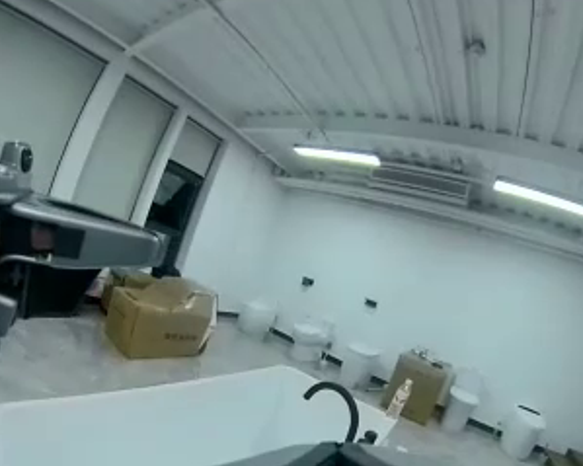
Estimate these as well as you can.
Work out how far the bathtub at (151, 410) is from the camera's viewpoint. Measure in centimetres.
Approximately 90.0 cm.
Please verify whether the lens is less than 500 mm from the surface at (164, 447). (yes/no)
No.
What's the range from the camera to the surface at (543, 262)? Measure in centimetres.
Approximately 283.0 cm.
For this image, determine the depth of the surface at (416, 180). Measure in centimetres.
Approximately 330.4 cm.
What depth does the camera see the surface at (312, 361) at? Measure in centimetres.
Approximately 359.6 cm.
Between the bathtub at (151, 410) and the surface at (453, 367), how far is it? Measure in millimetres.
Approximately 3440 mm.
